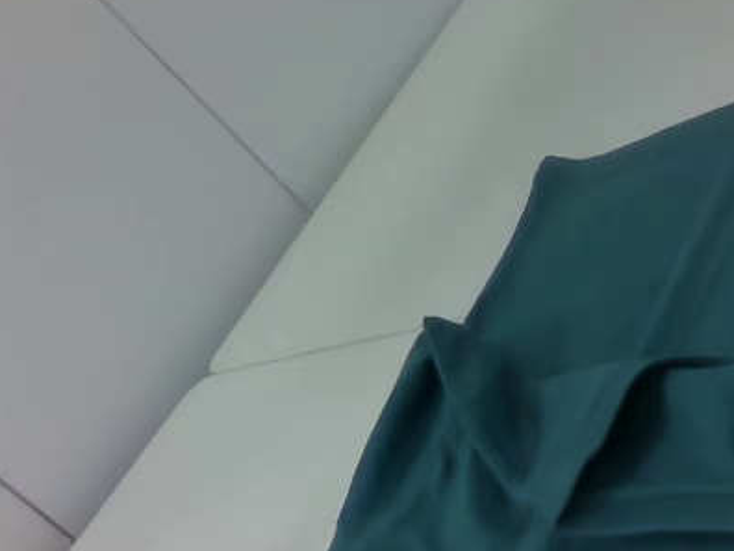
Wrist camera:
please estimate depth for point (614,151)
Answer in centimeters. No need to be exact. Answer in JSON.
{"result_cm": 69}
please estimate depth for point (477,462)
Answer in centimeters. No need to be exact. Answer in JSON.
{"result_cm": 55}
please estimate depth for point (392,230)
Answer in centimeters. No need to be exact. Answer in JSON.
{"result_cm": 90}
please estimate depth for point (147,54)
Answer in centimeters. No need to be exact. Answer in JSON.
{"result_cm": 102}
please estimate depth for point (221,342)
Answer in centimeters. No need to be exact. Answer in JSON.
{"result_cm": 104}
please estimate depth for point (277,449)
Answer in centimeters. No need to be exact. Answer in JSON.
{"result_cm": 75}
